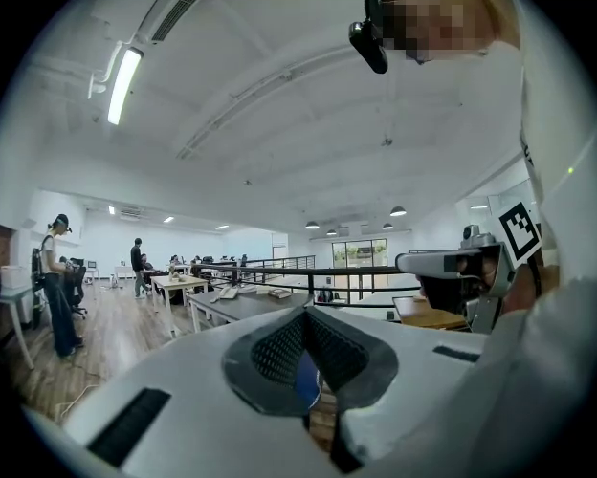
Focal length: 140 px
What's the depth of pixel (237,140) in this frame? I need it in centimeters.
265.5cm.
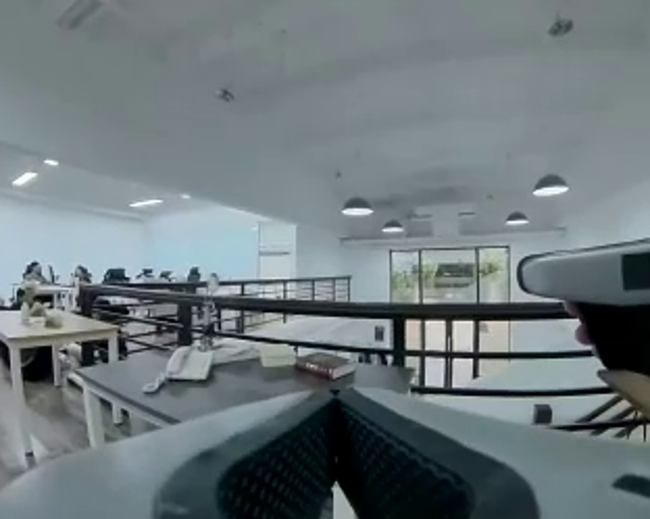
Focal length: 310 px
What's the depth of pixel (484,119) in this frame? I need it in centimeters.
416.7cm.
